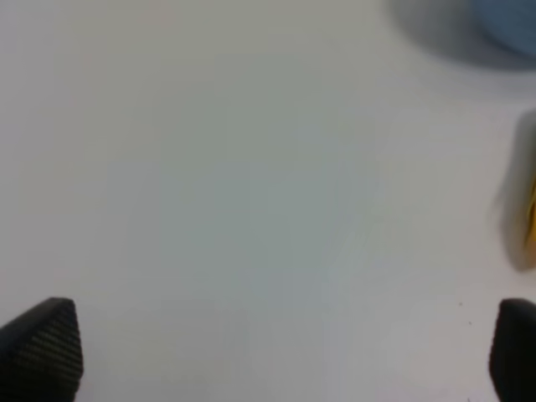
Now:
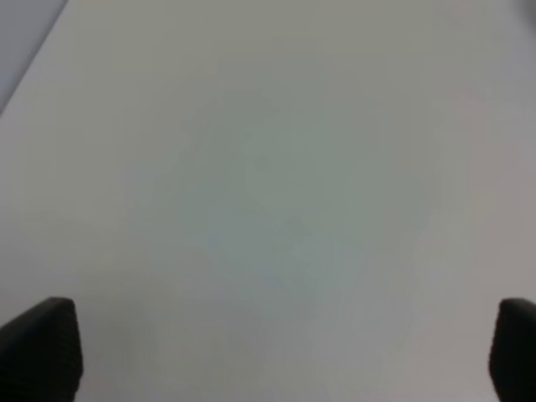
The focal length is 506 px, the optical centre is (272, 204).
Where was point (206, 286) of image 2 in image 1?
[158, 343]
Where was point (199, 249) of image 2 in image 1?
[145, 309]
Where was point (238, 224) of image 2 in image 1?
[176, 277]
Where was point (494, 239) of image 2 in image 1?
[402, 239]
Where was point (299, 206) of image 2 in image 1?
[229, 247]
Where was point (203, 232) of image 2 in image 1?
[145, 292]
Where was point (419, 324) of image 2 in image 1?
[353, 330]
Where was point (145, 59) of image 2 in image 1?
[55, 136]
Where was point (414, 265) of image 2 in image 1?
[340, 278]
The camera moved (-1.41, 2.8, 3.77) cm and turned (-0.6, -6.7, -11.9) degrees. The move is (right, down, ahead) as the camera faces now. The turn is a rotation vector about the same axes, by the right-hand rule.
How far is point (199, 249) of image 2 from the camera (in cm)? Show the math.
In image 1: (145, 309)
Lens distortion: small
Without the rotation = (145, 309) rotated by (0.6, 6.7, 11.9) degrees = (188, 279)
Disparity in y = 279 - 249 = 30 px
Pixels from centre = 279 - 204 = 75 px
Depth = (focal length × move down - pixels from centre × move ahead) / disparity = (506 × 2.8 - 75 × 3.77) / 30 = (1416.8 - 282.75) / 30 = 1134.05 / 30 = 37.8 cm
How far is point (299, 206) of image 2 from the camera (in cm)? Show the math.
In image 1: (229, 247)
Lens distortion: small
Without the rotation = (229, 247) rotated by (0.6, 6.7, 11.9) degrees = (281, 238)
Disparity in y = 238 - 206 = 32 px
Pixels from centre = 238 - 204 = 34 px
Depth = (focal length × move down - pixels from centre × move ahead) / disparity = (506 × 2.8 - 34 × 3.77) / 32 = (1416.8 - 128.18) / 32 = 1288.62 / 32 = 40.3 cm
